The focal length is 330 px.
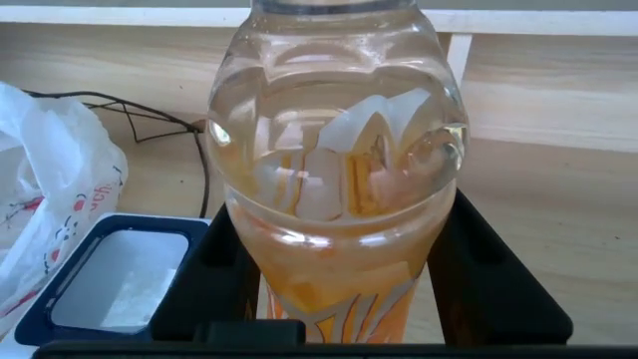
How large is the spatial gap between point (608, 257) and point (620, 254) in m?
0.011

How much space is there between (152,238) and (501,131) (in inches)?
16.77

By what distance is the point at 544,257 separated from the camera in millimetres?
281

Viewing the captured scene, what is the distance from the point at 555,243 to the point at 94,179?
440mm

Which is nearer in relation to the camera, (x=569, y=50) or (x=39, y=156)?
(x=39, y=156)

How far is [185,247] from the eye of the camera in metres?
0.214

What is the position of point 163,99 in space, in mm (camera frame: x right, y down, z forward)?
(-259, -141, 553)

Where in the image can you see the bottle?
(339, 199)

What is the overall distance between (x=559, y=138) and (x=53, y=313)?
52.9 cm

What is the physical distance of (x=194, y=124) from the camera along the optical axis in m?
0.523

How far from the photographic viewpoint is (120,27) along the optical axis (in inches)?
19.37

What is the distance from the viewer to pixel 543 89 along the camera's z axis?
387 millimetres

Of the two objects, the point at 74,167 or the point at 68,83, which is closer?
the point at 74,167

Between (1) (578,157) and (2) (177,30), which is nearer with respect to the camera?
(1) (578,157)

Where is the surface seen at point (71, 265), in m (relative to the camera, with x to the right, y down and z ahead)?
(-0.158, 0.054, 0.210)

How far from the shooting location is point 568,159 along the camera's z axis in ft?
1.294

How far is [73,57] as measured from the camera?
0.546m

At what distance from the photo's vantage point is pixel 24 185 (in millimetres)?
385

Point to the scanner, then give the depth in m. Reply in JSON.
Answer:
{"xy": [110, 284], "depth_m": 0.199}
